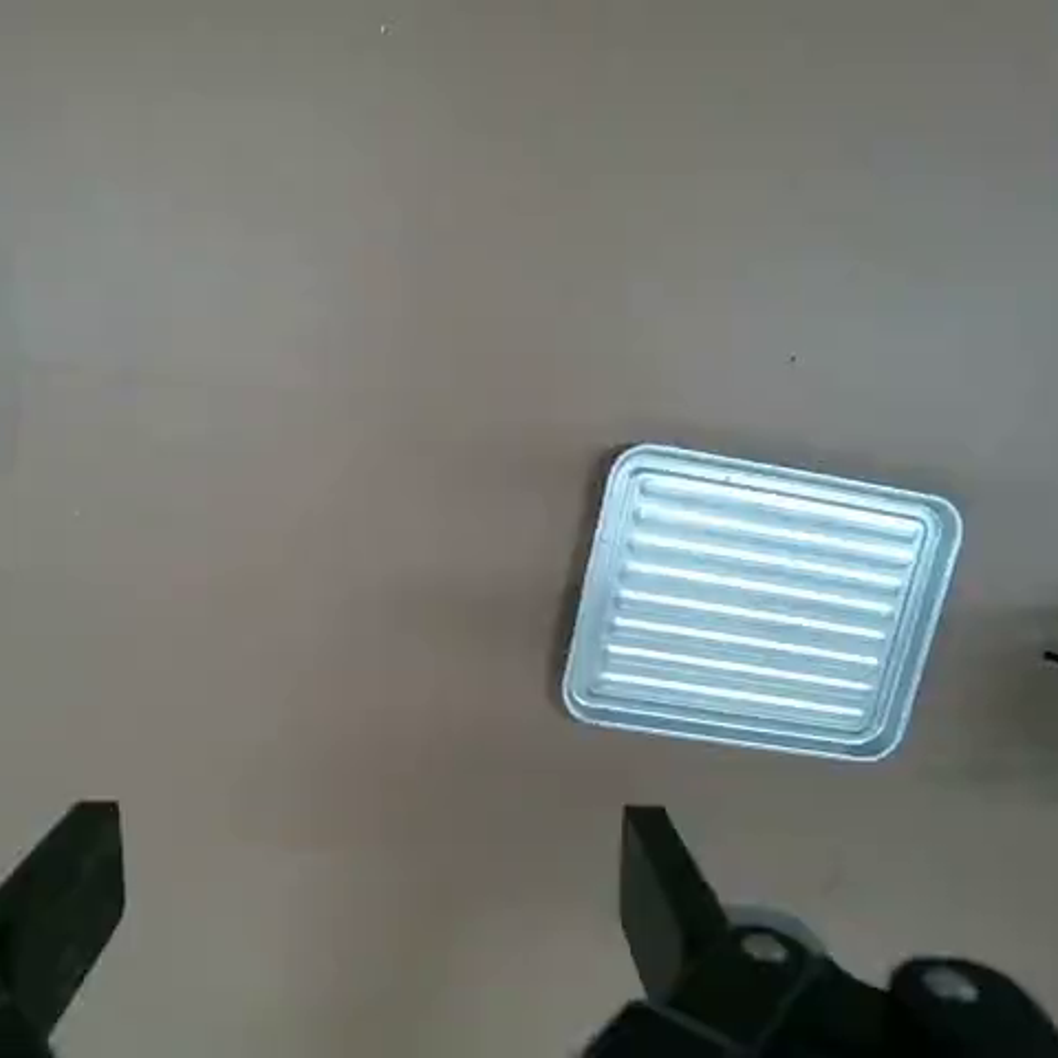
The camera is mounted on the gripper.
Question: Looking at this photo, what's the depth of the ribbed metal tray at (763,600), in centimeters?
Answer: About 60.0 centimeters

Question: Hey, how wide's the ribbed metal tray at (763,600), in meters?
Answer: About 0.257 meters

